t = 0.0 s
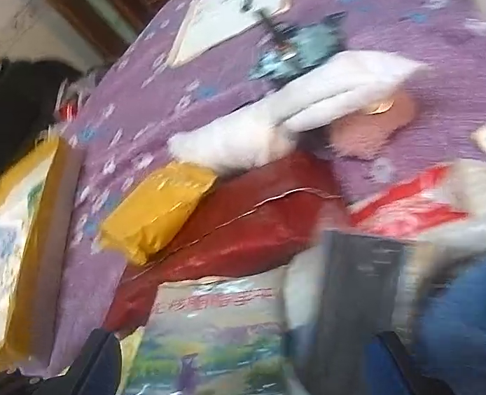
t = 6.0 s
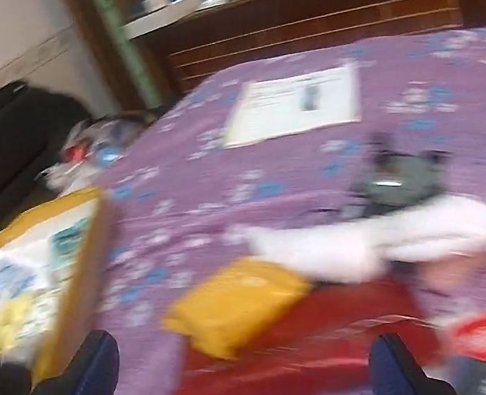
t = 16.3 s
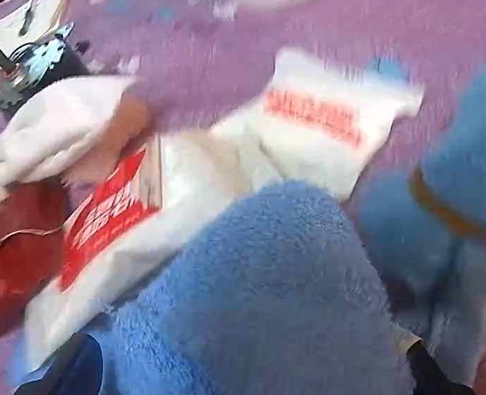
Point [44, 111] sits 19.1 centimetres from the camera.
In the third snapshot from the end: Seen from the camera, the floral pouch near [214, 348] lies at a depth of 16.8 centimetres.
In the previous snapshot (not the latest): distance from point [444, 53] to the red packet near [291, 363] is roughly 52.2 centimetres
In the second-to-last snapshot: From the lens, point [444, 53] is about 55.4 centimetres away.
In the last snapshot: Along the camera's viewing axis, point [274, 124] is 18.6 centimetres out.
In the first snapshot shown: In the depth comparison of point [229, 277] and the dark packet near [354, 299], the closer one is the dark packet near [354, 299].
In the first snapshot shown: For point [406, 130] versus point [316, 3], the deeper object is point [316, 3].
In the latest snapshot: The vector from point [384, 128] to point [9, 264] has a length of 17.1 centimetres.
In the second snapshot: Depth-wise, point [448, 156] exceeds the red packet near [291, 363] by 14.8 centimetres.
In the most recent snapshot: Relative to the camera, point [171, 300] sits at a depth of 9.6 centimetres.
